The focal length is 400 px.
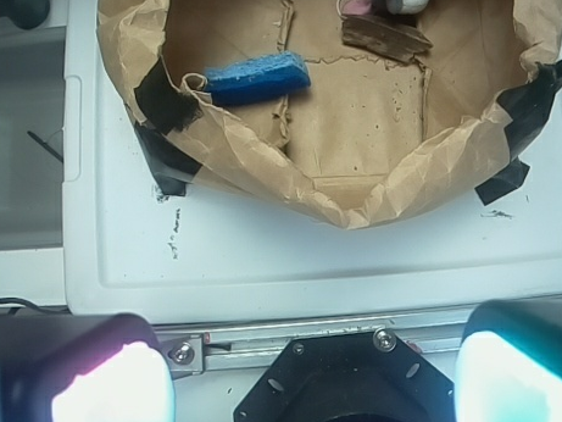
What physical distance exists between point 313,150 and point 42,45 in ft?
0.90

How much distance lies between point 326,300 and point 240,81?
0.17 metres

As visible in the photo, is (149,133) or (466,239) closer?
(149,133)

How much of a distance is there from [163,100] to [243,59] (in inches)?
5.87

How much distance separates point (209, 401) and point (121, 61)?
0.779 feet

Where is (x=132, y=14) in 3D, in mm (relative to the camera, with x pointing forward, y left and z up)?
(193, 74, 97)

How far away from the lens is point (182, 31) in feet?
1.03

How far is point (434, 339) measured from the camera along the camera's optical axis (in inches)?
11.16

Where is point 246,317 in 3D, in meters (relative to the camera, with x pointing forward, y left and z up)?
(0.294, 0.025, -0.077)

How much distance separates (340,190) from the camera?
283 millimetres

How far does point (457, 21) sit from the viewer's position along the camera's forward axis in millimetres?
275

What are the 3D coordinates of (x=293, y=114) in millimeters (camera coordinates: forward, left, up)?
(295, -9, 71)

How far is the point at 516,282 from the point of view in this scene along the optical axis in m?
0.28

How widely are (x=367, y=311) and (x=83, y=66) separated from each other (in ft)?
0.96

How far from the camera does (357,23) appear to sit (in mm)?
280

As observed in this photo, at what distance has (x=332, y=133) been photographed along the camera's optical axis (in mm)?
292

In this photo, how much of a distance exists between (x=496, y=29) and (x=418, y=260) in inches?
6.79

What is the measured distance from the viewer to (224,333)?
0.29 meters

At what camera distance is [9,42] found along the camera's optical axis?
1.188 feet

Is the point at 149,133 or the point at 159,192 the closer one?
the point at 149,133
